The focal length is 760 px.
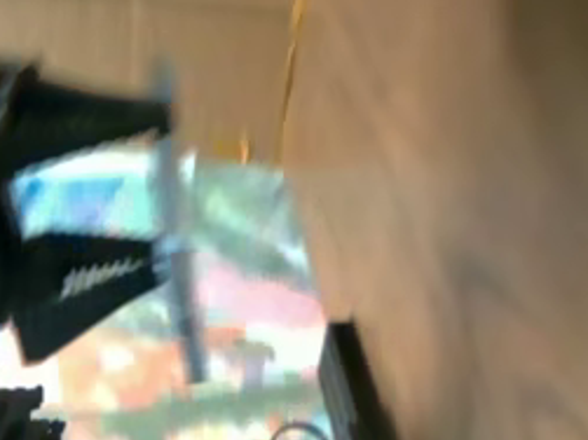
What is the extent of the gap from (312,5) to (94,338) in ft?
1.907

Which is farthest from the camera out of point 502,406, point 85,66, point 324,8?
point 85,66

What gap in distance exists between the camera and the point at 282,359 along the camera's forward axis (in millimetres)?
1207

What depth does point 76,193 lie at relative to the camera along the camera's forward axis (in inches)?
38.04

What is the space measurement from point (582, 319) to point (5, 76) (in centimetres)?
24.9

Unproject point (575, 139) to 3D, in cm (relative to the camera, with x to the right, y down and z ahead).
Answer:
(12.0, -3.4, 31.1)

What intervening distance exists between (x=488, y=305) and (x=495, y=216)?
48 mm

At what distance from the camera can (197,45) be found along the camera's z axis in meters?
0.871

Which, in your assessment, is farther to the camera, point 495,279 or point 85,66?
point 85,66

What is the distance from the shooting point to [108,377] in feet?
3.825

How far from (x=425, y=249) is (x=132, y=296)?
20.6 cm

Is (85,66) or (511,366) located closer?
(511,366)

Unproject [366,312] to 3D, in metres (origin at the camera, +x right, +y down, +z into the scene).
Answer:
(0.059, 0.072, 0.605)

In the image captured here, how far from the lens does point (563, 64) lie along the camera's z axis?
1.043 feet

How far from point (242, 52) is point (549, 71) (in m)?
0.593

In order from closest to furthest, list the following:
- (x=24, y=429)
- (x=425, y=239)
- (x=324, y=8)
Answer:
(x=24, y=429) < (x=425, y=239) < (x=324, y=8)

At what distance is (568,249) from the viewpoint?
31.9cm

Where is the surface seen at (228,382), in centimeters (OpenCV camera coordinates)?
(-9.5, 24.7, 121.8)

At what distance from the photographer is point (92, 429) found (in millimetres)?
1225

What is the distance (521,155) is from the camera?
1.174 ft

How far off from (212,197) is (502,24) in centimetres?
66.6

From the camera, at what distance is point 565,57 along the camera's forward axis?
1.042 feet

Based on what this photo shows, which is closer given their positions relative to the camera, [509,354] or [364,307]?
[509,354]
